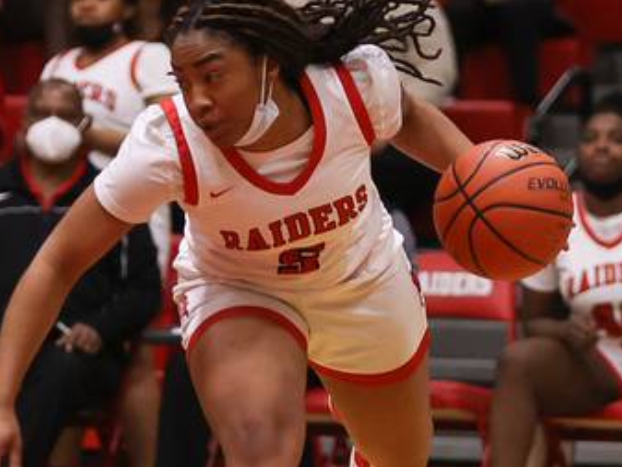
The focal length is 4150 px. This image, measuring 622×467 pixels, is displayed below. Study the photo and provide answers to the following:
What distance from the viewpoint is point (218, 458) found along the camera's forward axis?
48.1ft

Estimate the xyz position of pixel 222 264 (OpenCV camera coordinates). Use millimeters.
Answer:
(-169, 60, 7927)

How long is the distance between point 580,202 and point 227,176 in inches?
263

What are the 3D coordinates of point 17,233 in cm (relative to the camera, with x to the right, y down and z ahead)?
(-101, 0, 1426)

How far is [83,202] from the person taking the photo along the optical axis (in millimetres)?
7653

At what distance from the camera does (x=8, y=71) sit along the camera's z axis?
18.3 meters

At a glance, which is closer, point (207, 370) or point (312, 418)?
point (207, 370)

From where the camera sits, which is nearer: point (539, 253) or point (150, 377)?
point (539, 253)

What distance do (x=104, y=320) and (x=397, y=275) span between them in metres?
5.92

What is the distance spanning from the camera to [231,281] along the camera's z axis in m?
7.95

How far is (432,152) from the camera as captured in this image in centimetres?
821

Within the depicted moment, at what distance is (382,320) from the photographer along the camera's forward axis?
26.7ft

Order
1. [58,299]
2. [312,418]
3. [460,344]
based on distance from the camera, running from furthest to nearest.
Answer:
[460,344] → [312,418] → [58,299]

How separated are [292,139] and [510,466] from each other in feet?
19.7

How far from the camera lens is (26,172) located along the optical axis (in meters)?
14.4

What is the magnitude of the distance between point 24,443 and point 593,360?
6.27 feet

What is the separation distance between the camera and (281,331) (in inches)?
311

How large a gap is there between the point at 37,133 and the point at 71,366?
81 cm

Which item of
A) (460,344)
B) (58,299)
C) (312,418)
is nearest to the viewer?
(58,299)

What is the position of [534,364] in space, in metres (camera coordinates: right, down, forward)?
(0.74, 0.43, 13.68)

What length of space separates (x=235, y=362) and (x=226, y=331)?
132 millimetres

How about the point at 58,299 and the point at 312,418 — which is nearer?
the point at 58,299

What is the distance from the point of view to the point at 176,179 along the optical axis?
759cm
